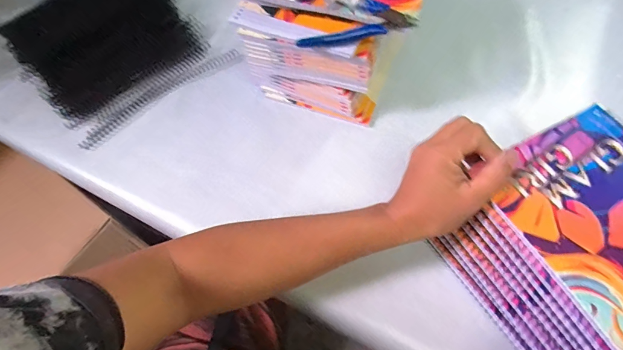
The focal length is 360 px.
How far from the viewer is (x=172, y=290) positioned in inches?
10.93

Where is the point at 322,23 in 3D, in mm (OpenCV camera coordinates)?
(12, -167, 395)

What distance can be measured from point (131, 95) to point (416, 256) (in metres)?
0.430

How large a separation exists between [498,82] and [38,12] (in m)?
0.637

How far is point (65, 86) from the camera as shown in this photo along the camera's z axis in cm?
49.0

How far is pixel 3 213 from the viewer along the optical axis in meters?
0.607

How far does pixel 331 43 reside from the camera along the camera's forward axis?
366mm

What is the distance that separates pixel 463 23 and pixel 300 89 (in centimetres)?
25.3

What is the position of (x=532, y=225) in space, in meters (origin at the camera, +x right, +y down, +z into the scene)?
(0.175, 0.040, 0.287)

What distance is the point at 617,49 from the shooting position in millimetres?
493

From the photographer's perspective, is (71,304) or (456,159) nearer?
(71,304)

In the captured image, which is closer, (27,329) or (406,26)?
(27,329)

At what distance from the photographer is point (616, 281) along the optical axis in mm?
261

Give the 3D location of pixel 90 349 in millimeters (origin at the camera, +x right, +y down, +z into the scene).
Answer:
(-132, 104, 210)

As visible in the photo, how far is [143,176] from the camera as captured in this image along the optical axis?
46.6cm

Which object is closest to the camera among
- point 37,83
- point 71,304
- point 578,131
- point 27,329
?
point 27,329

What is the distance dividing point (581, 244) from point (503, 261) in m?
0.057

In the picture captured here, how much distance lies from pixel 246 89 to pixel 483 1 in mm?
367

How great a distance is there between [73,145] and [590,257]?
558 mm

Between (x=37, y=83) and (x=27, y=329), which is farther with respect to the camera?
(x=37, y=83)

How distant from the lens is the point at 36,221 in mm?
638

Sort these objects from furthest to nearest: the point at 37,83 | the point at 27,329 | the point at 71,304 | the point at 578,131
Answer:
the point at 37,83, the point at 578,131, the point at 71,304, the point at 27,329

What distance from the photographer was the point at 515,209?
11.63 inches
